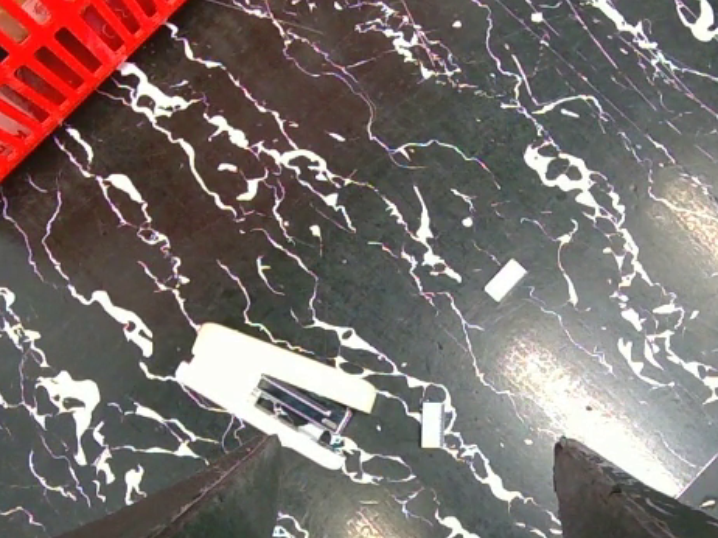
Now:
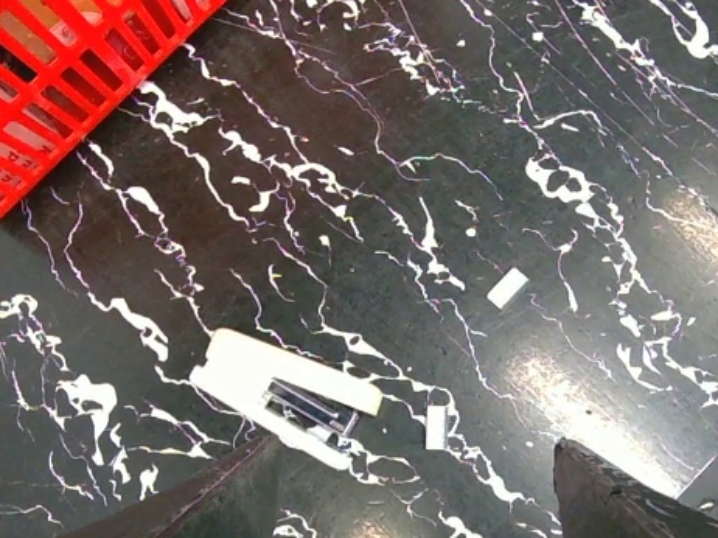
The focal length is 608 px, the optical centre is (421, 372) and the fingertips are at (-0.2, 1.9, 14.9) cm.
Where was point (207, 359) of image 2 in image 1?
[193, 355]
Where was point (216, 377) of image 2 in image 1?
[203, 373]
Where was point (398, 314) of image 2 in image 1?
[392, 308]
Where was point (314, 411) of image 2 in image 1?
[306, 408]
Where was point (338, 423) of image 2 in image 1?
[330, 421]
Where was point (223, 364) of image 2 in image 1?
[210, 360]
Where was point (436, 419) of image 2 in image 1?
[432, 416]
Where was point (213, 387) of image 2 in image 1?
[200, 384]
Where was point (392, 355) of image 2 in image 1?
[386, 350]
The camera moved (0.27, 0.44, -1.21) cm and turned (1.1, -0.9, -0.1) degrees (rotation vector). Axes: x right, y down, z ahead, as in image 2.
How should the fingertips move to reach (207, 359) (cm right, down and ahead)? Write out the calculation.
Match in image 1: (193, 355)
Lens distortion: small
Without the rotation = (193, 355) rotated by (-1.1, 0.9, 0.1) degrees = (204, 366)
Shift in y = 366 - 359 = 7 px, too small to triangulate
Depth ~ 34.3 cm
Right of the camera = (x - centre x) * depth / focal length = (207 - 421) * 34.3 / 608 = -12.1 cm
Down from the camera = (y - centre y) * depth / focal length = (359 - 372) * 34.3 / 608 = -0.7 cm
From the fingertips = (right, down, depth) - fingertips = (-12.1, -0.7, 34.3) - (-0.2, 1.9, 14.9) = (-11.9, -2.6, 19.4) cm
Is that point where the fingertips would close? no
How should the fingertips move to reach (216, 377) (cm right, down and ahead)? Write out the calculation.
Match in image 1: (203, 373)
Lens distortion: small
Without the rotation = (203, 373) rotated by (-1.1, 0.9, 0.1) degrees = (214, 384)
Shift in y = 384 - 377 = 7 px, too small to triangulate
Depth ~ 34.0 cm
Right of the camera = (x - centre x) * depth / focal length = (216 - 421) * 34.0 / 608 = -11.5 cm
Down from the camera = (y - centre y) * depth / focal length = (377 - 372) * 34.0 / 608 = 0.3 cm
From the fingertips = (right, down, depth) - fingertips = (-11.5, 0.3, 34.0) - (-0.2, 1.9, 14.9) = (-11.3, -1.6, 19.1) cm
Is that point where the fingertips would close? no
